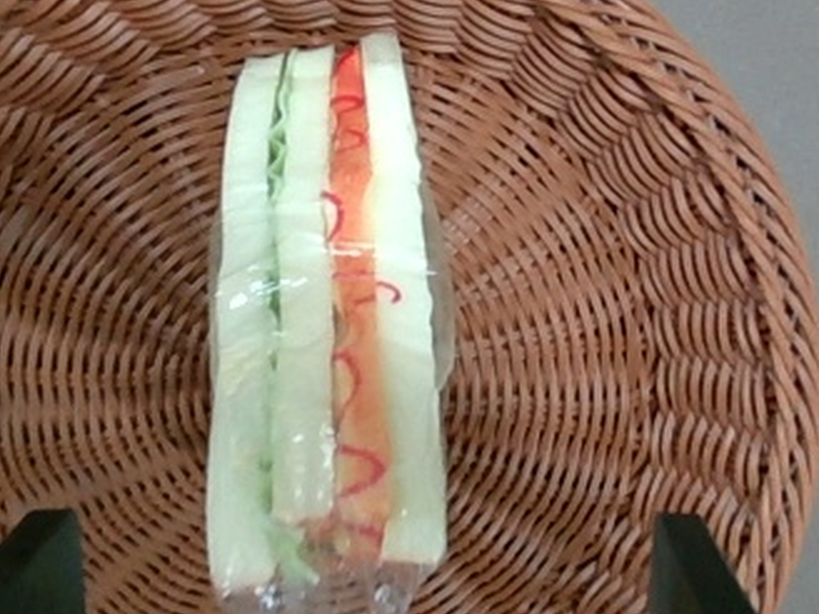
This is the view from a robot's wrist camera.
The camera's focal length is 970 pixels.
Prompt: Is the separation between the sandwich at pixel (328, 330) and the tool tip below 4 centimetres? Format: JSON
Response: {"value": false}

